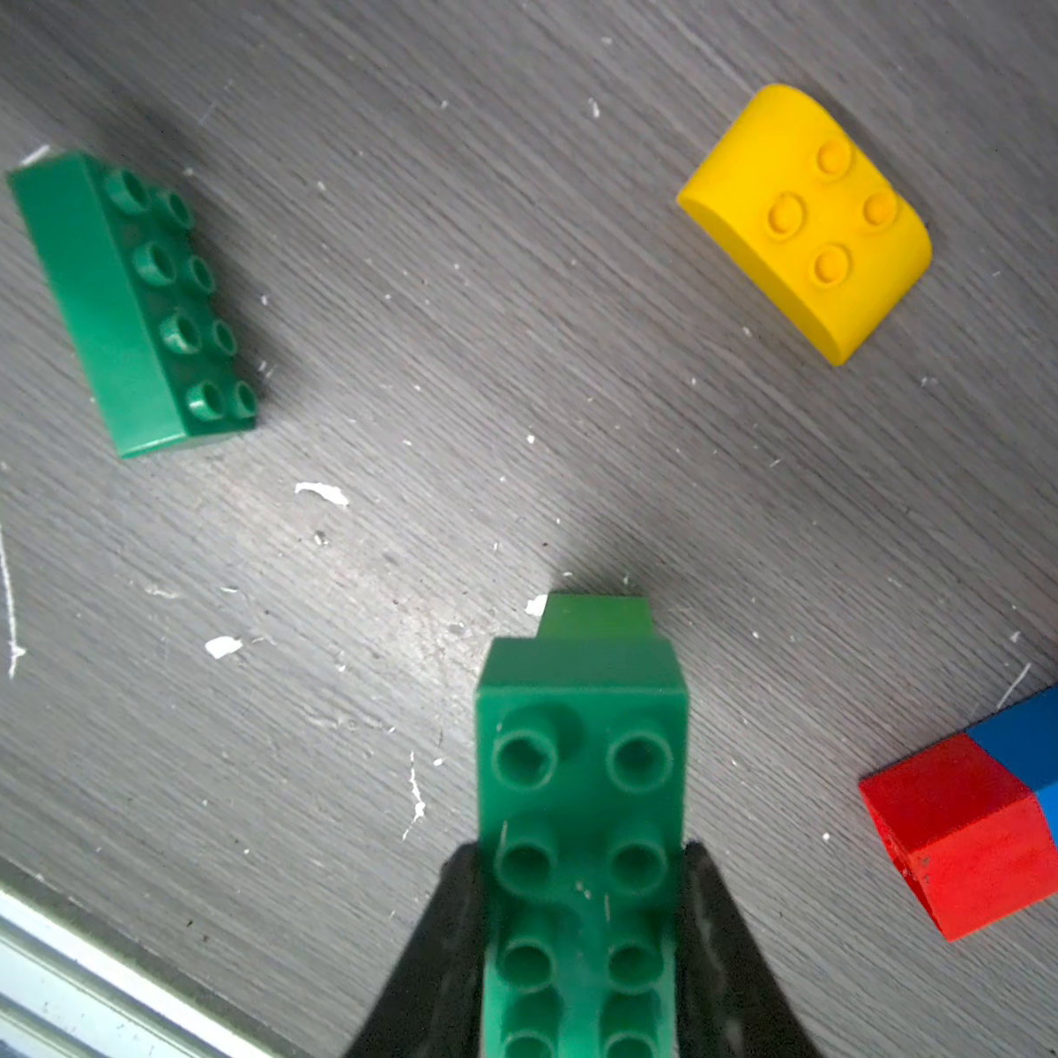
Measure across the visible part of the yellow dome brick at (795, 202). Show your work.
True size ≈ 5.8 cm
Edges: (728, 132), (894, 306)
Size in the image = √((894 − 728)² + (306 − 132)²) = 240 px
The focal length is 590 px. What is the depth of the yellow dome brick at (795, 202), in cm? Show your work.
Distance = focal length × true size / size in the image = 590 × 5.8 / 240 = 14.3 cm
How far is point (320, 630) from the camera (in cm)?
18.8
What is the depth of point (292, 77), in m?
0.157
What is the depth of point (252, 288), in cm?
16.8
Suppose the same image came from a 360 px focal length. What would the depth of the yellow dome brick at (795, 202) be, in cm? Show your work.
Distance = focal length × true size / size in the image = 360 × 5.8 / 240 = 8.7 cm
